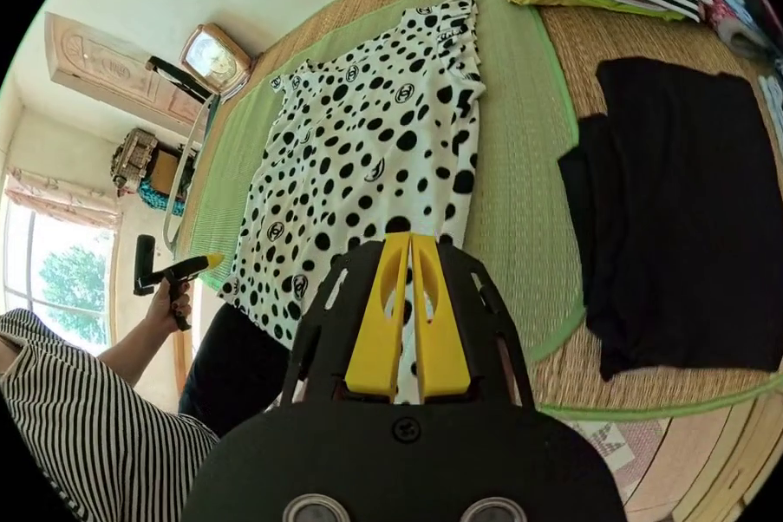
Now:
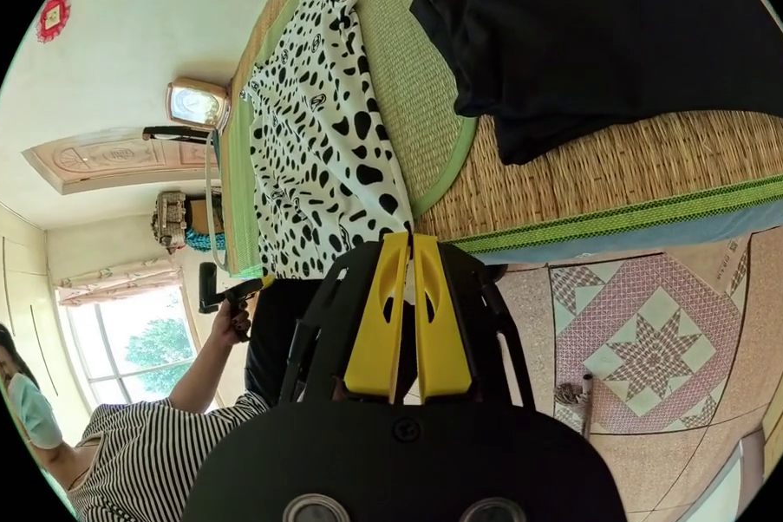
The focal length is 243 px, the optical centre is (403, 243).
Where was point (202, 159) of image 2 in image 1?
[191, 115]
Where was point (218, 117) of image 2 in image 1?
[229, 85]
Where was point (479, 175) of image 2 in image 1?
[566, 361]
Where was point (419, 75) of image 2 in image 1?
[545, 238]
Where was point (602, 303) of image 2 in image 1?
hidden
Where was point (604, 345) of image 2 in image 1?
hidden
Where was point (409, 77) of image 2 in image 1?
[535, 233]
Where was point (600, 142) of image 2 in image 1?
[651, 369]
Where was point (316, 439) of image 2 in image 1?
on the gripper
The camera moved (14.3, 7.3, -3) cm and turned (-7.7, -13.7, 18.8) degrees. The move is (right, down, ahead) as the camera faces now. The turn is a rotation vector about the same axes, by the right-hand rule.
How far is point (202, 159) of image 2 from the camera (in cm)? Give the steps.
Match in image 1: (191, 115)
Lens distortion: too large to triangulate
Depth by eye ≈ 151.2 cm
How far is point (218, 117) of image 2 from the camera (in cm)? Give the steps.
Match in image 1: (229, 85)
Lens distortion: too large to triangulate
Depth by eye ≈ 92.2 cm
